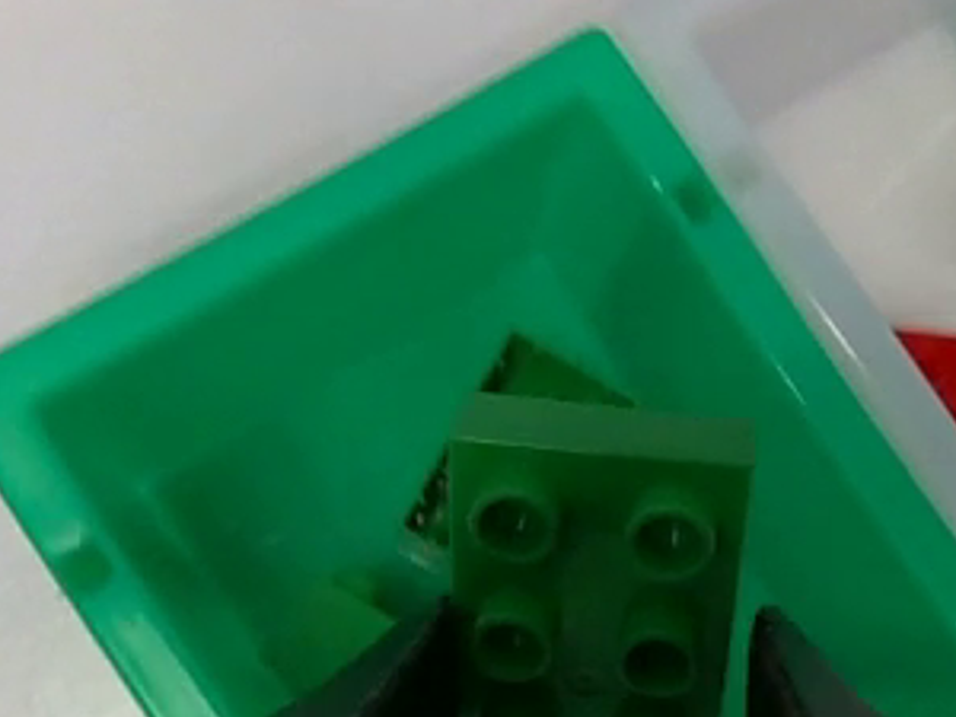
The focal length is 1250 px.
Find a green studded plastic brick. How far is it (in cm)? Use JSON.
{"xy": [600, 514], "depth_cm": 12.8}
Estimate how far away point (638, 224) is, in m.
0.22
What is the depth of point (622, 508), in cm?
12.7
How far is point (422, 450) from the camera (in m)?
0.27
